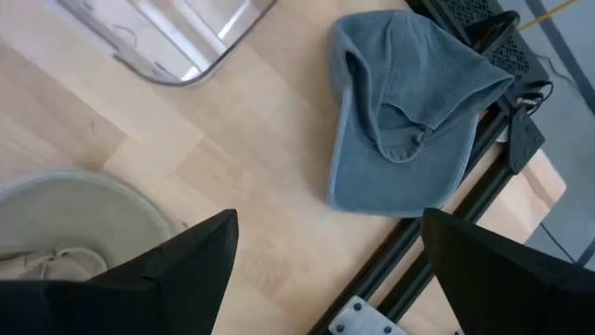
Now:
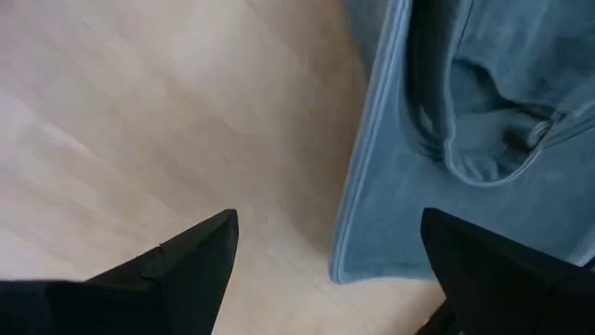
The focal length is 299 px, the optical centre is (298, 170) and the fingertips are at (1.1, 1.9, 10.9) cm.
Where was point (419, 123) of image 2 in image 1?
[368, 134]
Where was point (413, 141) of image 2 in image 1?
[364, 142]
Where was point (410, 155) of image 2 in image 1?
[363, 149]
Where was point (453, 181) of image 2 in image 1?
[385, 161]
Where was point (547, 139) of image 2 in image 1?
[424, 139]
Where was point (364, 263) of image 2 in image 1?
[345, 203]
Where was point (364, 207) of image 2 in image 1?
[341, 173]
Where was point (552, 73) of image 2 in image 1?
[429, 109]
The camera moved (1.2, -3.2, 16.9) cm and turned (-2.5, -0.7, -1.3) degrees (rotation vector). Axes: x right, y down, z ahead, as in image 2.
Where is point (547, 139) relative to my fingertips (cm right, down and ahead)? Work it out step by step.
Match in image 1: (424, 139)
Lens distortion: small
Without the rotation = (424, 139) rotated by (2.5, 0.7, 1.3) degrees = (430, 128)
Shift in x = 430 − 547 = -117 px
Pixels from centre = 430 − 298 = 132 px
Depth = (focal length × move right − pixels from centre × move ahead) / shift = (299 × 1.2 − 132 × 16.9) / (-117) = (358.8 − 2230.8) / (-117) = -1872 / (-117) = 16.0 cm
Right of the camera ≈ 13.5 cm
Down from the camera ≈ -1.7 cm
From the fingertips = (right, down, depth) − fingertips = (13.5, -1.7, 16.0) − (1.1, 1.9, 10.9) = (12.4, -3.6, 5.1) cm
Between the fingers? no
